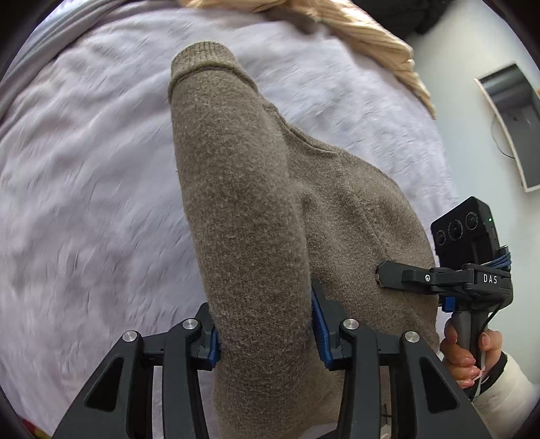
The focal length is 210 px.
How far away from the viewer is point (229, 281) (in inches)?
3.11

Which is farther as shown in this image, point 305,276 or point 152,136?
point 152,136

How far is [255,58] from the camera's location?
9.26 inches

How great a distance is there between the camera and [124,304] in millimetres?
137

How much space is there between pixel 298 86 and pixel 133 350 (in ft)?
1.10

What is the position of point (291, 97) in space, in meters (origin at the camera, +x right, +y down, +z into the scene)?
(0.028, -0.173, 0.236)

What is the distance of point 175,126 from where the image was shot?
9.0 centimetres

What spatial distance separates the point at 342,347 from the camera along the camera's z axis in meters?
0.07

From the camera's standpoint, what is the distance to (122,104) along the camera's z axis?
15.2cm

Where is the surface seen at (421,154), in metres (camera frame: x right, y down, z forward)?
(0.350, -0.173, 0.368)

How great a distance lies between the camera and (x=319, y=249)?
145 mm

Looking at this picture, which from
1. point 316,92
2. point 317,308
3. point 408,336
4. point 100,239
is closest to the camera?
point 408,336

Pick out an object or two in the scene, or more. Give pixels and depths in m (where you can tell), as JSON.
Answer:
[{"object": "cream striped garment", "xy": [371, 36]}, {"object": "pale lilac plush blanket", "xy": [84, 176]}, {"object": "brown knit sweater", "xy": [243, 188], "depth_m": 0.081}]

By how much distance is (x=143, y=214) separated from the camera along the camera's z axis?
6.20 inches

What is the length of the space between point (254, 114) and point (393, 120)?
404 millimetres

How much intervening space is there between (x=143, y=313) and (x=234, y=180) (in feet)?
0.48

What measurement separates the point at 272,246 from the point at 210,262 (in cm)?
2.6
